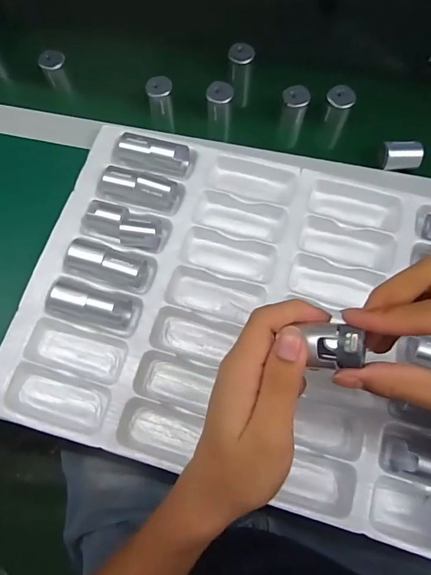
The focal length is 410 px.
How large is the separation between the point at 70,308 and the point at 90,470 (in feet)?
0.835

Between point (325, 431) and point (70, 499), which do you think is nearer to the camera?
point (325, 431)

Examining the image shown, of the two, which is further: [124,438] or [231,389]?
[124,438]

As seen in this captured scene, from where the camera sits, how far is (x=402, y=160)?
1.433 feet

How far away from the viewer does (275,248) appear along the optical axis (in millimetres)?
401

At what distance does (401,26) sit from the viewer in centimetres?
79.1

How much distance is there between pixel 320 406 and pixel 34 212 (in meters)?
0.524

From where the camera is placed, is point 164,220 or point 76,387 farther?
point 164,220

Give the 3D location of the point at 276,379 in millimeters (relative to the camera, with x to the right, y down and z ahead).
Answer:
(34, 53, 233)

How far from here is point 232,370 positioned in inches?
9.71

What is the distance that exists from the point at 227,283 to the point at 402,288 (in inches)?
7.60

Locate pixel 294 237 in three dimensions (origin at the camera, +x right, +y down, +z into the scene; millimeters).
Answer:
(77, -49, 406)

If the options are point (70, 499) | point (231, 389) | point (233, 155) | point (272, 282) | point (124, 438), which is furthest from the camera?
point (70, 499)

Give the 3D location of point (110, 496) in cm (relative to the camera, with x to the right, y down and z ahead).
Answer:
(-13.4, 26.4, 50.5)

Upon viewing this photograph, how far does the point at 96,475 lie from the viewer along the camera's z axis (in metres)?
0.510

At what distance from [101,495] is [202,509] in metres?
0.314

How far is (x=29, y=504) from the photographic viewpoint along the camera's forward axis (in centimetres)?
101.4

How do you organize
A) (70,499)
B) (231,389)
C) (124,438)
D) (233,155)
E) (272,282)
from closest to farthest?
(231,389), (124,438), (272,282), (233,155), (70,499)

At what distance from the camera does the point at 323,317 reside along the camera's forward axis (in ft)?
0.841

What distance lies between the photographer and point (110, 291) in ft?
1.254

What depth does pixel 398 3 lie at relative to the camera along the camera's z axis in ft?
2.545

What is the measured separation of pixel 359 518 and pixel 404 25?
0.859 metres

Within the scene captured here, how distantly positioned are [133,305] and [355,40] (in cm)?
77.1
